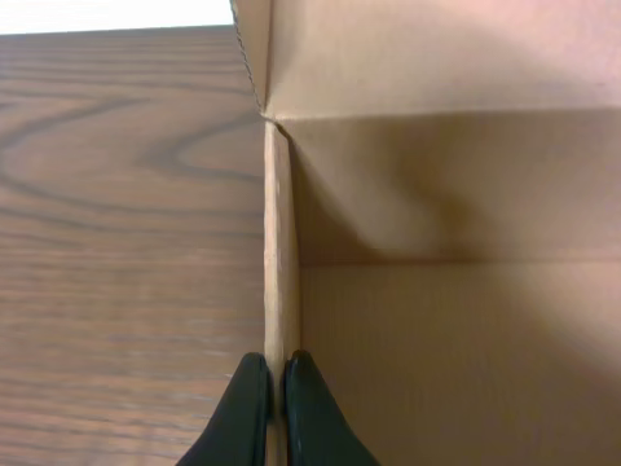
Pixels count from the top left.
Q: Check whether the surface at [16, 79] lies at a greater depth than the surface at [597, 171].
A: yep
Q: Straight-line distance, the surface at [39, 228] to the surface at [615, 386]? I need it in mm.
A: 272 mm
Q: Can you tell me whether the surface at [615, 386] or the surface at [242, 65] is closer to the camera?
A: the surface at [615, 386]
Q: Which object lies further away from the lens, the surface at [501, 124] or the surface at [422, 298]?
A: the surface at [422, 298]
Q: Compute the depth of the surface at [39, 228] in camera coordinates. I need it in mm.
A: 209 mm
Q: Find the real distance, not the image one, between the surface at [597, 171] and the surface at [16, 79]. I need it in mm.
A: 314 mm
